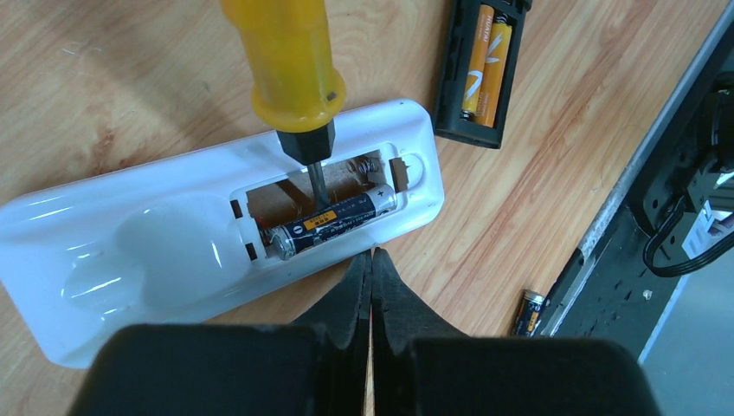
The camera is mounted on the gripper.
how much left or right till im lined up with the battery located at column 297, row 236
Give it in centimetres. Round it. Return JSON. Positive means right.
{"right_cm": -2}
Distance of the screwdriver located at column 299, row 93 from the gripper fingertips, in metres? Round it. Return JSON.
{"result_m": 0.09}
